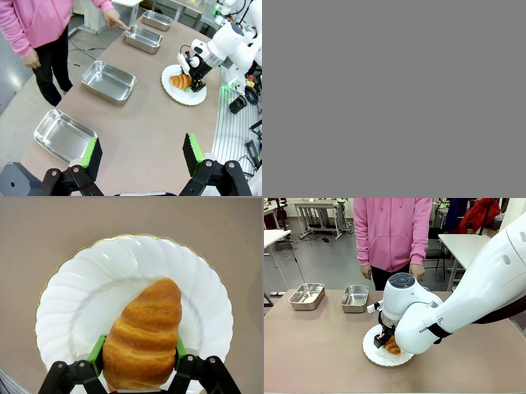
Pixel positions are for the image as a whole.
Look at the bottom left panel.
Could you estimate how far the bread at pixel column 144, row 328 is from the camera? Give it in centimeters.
Estimated at 11.0 cm.

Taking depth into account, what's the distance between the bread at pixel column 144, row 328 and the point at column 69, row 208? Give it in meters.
My estimate is 0.142 m.

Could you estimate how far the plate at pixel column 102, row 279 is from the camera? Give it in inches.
It's 5.2 in away.

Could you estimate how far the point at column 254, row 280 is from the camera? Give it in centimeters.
About 14.4 cm.

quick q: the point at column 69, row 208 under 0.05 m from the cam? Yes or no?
No.

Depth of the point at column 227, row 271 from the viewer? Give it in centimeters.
14.1 cm.

